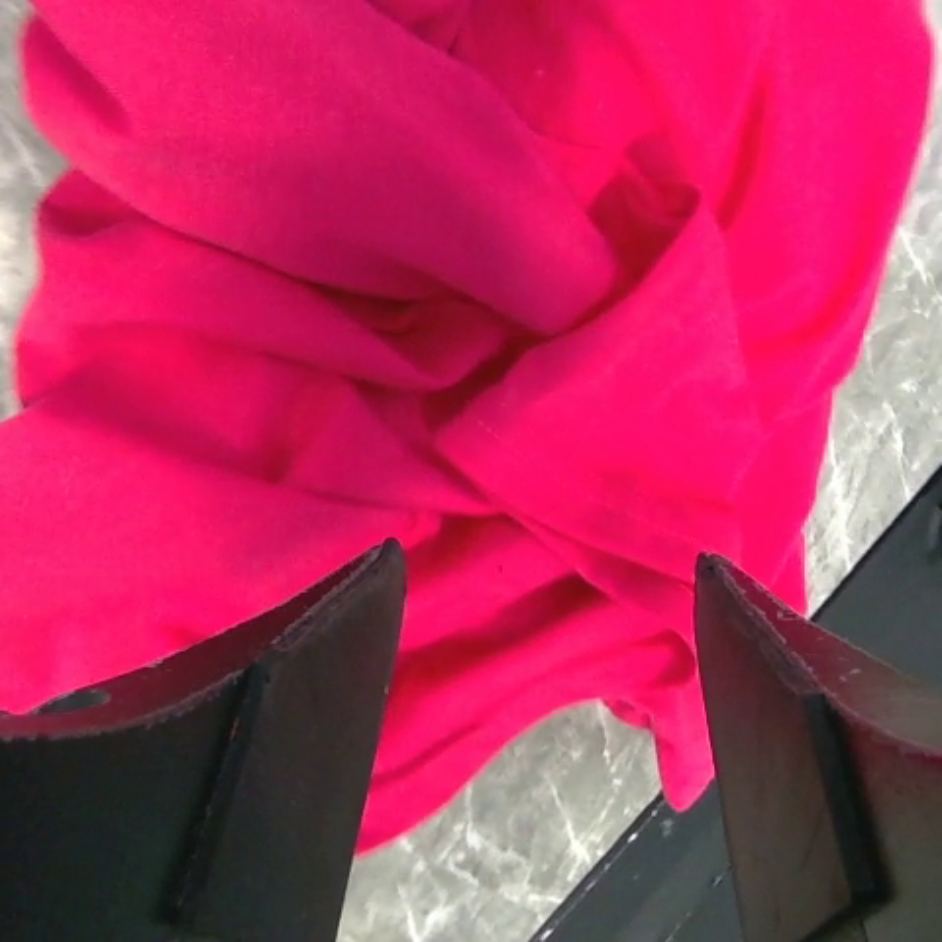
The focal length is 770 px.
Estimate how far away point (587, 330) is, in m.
0.195
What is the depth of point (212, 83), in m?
0.135
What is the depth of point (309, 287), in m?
0.169
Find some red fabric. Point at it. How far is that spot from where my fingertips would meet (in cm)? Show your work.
Where the fingertips would meet: pixel (547, 567), depth ≈ 14.9 cm
Red fabric: pixel (487, 283), depth ≈ 17.6 cm
Ahead = object depth - fingertip depth = 17.6 - 14.9 = 2.7 cm
Right of the fingertips ≈ -1.5 cm
Down from the fingertips ≈ -6.2 cm
Distance = √(ahead² + right² + down²) = √(2.7² + (-1.5)² + (-6.2)²) = 6.9 cm
